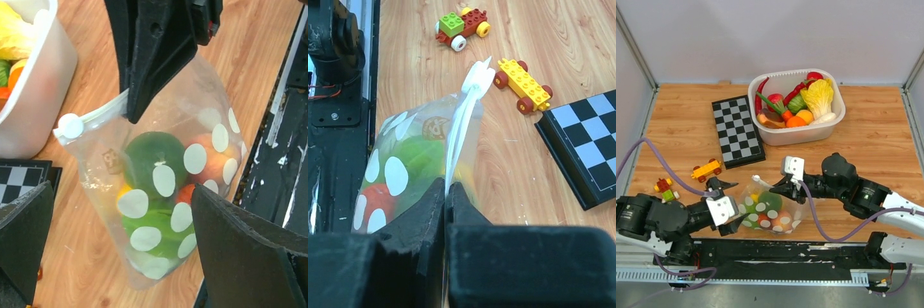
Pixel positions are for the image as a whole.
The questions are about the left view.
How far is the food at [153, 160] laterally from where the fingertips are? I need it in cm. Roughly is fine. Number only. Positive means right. 3
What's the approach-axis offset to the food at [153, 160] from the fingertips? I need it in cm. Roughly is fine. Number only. 7
